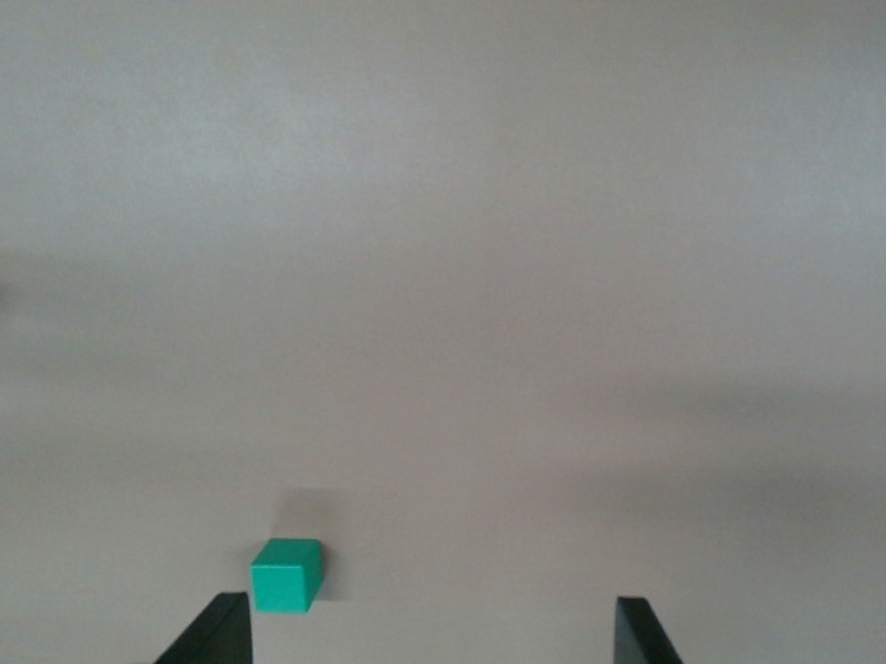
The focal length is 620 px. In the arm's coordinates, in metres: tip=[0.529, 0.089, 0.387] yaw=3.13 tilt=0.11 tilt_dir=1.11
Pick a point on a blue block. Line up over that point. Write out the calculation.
Blue block: at (287, 572)
Spot straight below the gripper: (484, 360)
Gap right in the image ≈ -0.175 m
Gap up in the image ≈ -0.182 m
Image right, in the arm's axes = (cos(yaw), sin(yaw)) = (cos(3.13), sin(3.13)) = (-1.000, 0.012)
Image up, in the arm's axes = (-sin(yaw), cos(yaw)) = (-0.012, -1.000)
Move = gap right × image right + gap up × image up = -0.175 × (-1.000, 0.012) + (-0.182) × (-0.012, -1.000) = (0.177, 0.180) m
Goal = tip + move = (0.529, 0.089) + (0.177, 0.180) = (0.706, 0.269) m
Length of the move = √(0.177² + 0.180²) = 0.252 m
Lined up already (within 0.02 m)? 0.252 ≥ 0.02, so no
